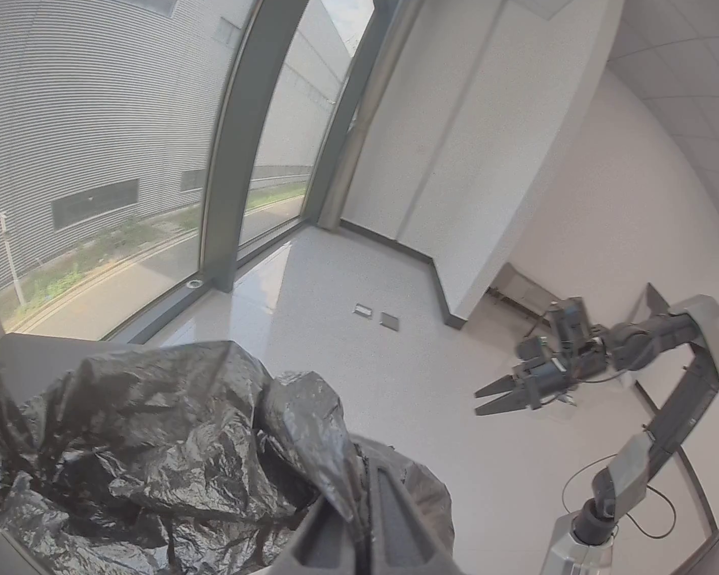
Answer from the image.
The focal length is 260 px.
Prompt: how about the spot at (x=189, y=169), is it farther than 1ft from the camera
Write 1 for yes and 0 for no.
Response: 1

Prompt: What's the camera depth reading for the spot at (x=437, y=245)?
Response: Around 8.9ft.

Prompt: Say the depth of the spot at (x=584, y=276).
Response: Maybe 8.2ft.

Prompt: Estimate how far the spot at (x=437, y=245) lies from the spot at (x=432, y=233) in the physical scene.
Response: They're about 0.5ft apart.

